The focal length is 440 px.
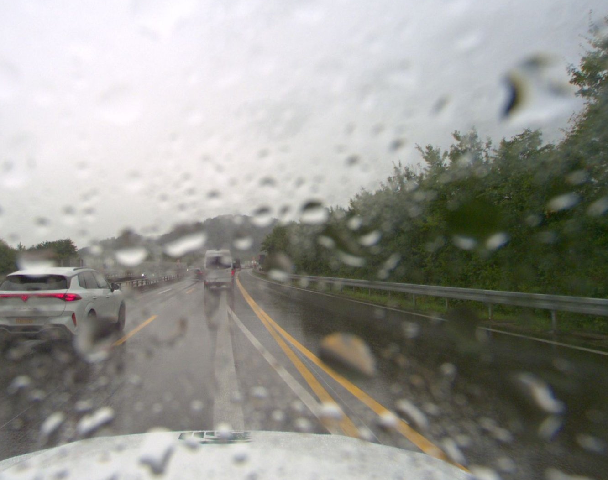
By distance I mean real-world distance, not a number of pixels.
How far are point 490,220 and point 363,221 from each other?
511 inches

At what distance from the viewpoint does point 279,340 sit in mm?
8898

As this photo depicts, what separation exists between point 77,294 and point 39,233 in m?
1.26

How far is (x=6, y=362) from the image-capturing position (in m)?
6.09

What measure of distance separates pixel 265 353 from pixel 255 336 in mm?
2056

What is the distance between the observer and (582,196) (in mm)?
15872

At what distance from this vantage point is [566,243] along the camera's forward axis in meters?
15.4

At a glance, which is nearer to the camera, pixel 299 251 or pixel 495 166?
pixel 495 166

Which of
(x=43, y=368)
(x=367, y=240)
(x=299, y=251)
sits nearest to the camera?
(x=43, y=368)

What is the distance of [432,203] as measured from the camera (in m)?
24.0

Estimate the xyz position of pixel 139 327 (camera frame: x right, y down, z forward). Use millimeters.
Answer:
(-4155, 2171, 10453)

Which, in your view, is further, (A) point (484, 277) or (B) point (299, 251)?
(B) point (299, 251)

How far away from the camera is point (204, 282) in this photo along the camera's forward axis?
89.3 feet

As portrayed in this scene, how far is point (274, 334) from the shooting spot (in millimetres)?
9567

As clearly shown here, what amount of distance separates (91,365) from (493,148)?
16.7 meters

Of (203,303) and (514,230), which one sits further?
(203,303)

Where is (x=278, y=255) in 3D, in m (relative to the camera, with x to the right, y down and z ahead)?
(-4.78, 2.59, 74.58)

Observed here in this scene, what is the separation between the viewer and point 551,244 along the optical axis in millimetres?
15754

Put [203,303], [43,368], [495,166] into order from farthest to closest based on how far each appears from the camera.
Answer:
[203,303], [495,166], [43,368]

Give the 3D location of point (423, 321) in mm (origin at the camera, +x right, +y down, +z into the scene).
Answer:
(3830, 2776, 16080)

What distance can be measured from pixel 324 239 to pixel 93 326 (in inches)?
1319

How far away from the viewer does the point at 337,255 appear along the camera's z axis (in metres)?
39.3

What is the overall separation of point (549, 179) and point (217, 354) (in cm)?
1327
